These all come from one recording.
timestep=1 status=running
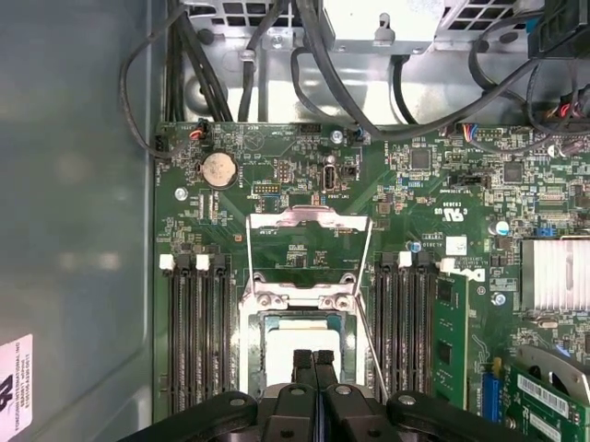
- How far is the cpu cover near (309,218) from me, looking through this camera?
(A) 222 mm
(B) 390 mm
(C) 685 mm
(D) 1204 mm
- A
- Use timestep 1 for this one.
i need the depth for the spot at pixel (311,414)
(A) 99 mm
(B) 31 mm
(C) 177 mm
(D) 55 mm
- A
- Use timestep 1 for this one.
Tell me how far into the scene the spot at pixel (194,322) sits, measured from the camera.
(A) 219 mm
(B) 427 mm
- A
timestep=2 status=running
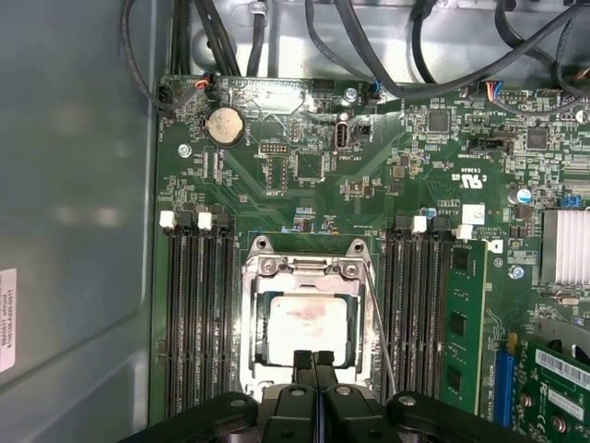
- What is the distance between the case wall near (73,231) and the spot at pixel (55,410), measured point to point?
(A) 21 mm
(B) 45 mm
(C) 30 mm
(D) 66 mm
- D
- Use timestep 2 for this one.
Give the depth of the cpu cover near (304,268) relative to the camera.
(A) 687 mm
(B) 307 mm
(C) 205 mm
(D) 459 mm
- C
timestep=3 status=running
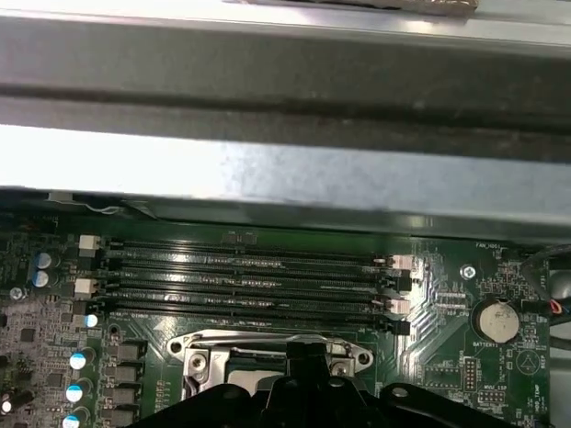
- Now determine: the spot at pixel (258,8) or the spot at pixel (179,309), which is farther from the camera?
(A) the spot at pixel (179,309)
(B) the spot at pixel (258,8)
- B
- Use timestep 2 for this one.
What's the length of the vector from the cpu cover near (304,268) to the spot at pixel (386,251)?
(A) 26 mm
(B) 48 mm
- B
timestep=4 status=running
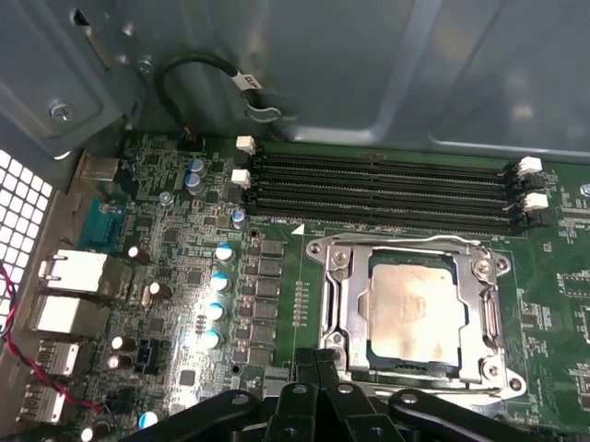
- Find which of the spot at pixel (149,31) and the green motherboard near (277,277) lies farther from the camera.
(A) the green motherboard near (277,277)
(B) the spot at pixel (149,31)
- A
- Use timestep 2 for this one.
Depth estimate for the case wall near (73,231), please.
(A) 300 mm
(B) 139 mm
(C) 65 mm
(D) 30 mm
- B
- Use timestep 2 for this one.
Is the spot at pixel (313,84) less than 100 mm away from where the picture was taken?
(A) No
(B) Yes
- A
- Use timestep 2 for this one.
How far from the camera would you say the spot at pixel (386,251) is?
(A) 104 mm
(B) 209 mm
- B
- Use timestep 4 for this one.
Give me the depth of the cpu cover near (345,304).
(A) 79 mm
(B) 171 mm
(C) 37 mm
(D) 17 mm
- B
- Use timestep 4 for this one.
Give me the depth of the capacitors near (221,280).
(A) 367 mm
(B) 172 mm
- B
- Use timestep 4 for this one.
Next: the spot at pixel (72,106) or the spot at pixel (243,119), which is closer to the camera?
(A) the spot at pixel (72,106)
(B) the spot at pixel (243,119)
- A
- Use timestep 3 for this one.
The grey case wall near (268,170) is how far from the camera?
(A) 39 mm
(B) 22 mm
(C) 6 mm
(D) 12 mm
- A
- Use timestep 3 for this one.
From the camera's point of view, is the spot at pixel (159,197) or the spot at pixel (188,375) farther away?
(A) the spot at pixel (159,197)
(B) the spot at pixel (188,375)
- B
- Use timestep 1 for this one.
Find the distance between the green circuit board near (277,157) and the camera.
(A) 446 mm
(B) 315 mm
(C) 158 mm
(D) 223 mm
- D
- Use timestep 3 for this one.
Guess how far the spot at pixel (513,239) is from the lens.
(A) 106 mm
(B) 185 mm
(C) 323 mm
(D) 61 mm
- B
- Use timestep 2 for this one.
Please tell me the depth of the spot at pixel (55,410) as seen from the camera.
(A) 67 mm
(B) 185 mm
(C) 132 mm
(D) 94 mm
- C
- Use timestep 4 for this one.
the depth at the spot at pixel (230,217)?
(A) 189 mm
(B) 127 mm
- A
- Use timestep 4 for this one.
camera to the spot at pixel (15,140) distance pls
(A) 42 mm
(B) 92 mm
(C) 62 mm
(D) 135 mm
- D
